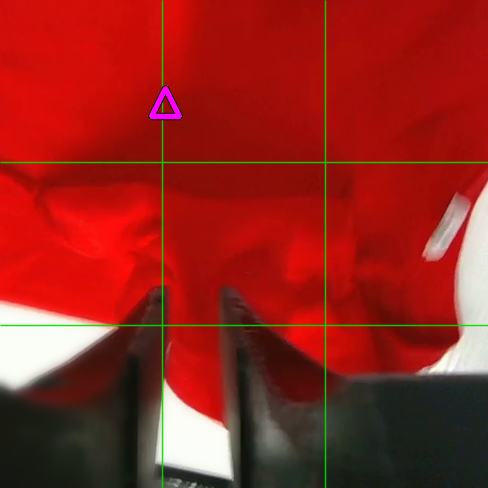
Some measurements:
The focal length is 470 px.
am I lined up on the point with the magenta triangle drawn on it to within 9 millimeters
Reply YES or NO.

NO

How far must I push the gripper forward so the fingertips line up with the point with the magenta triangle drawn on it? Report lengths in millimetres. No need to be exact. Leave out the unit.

127

